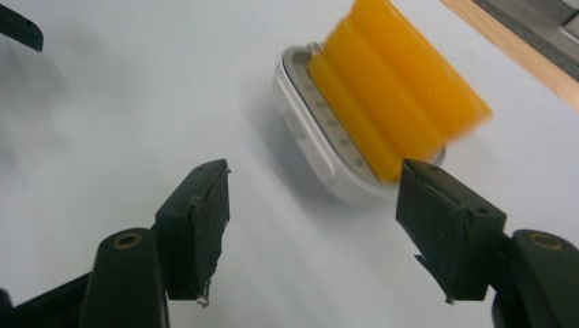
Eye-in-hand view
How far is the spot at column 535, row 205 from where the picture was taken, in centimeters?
22.4 centimeters
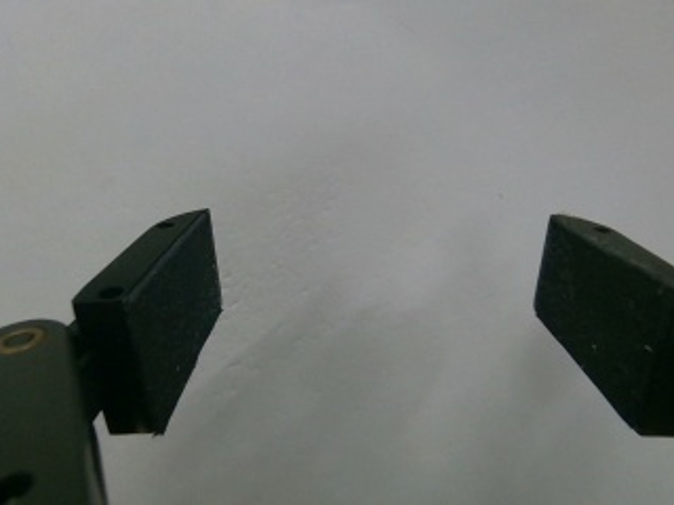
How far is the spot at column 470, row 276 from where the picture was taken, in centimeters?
13.7 centimeters
